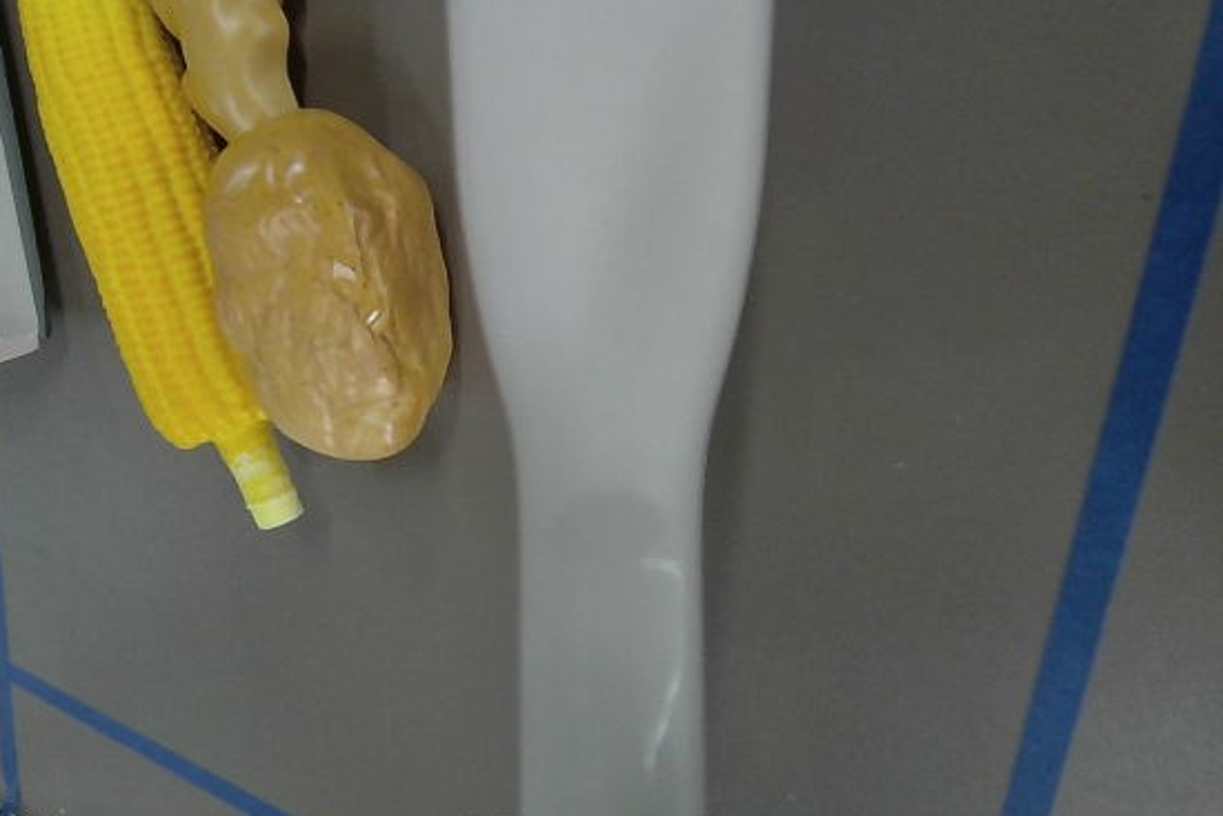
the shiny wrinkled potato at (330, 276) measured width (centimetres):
5.9
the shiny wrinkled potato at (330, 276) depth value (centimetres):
25.1
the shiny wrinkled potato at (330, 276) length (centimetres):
9.2
